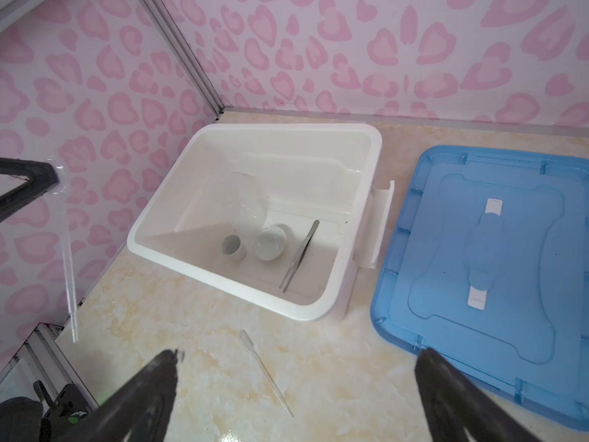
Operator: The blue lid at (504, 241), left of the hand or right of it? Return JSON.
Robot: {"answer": "right"}
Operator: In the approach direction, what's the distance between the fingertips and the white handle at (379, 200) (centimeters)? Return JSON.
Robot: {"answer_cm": 20.0}
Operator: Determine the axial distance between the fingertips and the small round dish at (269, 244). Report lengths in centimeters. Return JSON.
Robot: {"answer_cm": 33.3}
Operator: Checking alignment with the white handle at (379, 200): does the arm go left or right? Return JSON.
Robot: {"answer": "right"}
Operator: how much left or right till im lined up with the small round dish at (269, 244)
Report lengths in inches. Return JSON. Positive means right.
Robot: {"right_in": -1.7}
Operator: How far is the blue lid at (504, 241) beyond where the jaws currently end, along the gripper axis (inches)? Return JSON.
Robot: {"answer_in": 9.2}
